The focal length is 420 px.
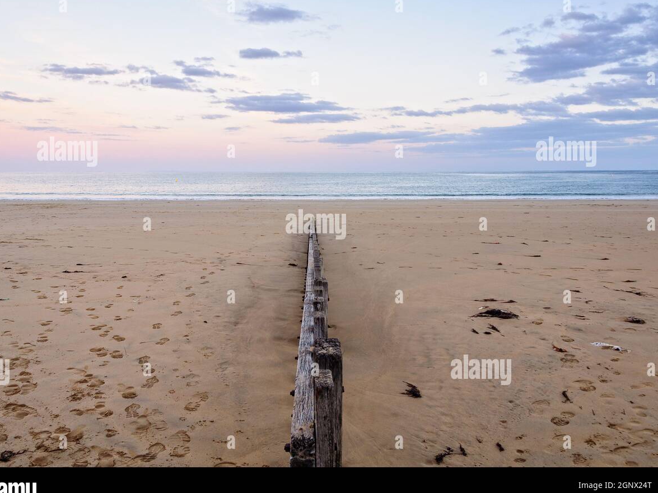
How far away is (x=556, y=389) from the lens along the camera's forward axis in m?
4.44

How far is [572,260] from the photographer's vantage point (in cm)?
1040

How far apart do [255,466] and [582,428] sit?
2.84 metres

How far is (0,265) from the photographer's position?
906 centimetres

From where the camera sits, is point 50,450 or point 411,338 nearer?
point 50,450

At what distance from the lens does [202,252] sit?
11350mm

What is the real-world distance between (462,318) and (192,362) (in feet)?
13.0

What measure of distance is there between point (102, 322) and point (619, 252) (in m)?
12.1

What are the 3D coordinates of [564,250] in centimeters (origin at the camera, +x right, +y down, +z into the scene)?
(635, 12, 1169)

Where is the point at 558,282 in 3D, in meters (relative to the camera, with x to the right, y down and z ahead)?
(4.39, 0.70, 8.28)

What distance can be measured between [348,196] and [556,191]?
909 inches

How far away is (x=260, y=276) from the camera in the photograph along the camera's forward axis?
887cm

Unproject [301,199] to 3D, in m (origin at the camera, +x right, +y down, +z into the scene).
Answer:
(-2.46, -4.09, 37.02)

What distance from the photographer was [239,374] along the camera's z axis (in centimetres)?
474

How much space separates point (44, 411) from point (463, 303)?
19.7ft

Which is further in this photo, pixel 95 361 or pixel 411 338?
pixel 411 338

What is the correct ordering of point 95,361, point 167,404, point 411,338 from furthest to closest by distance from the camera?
1. point 411,338
2. point 95,361
3. point 167,404

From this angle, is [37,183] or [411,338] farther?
[37,183]

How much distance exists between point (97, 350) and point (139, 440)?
6.72ft

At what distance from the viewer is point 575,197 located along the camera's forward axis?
36275 mm

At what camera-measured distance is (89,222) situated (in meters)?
17.9

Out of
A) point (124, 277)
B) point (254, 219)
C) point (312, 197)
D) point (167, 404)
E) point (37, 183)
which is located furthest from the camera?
point (37, 183)

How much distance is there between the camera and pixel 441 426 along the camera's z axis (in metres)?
3.90
